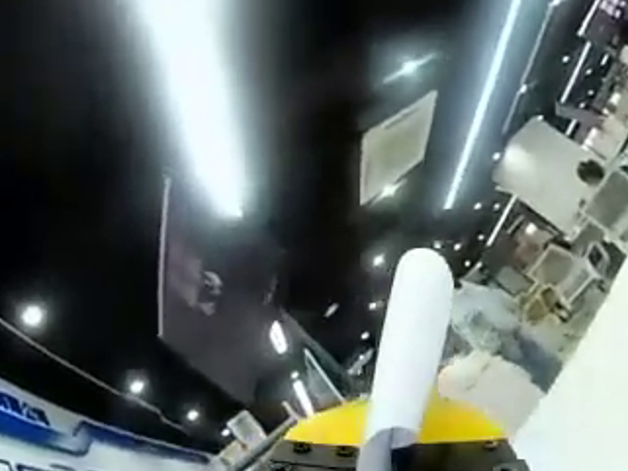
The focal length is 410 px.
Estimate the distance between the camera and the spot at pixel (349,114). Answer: Somewhere near 10.1 feet.
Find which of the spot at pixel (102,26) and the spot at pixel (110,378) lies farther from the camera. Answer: Farther: the spot at pixel (110,378)
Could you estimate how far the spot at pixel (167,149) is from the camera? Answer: That's 7.7 feet.
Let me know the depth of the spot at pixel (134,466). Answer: The depth is 9.4 feet.
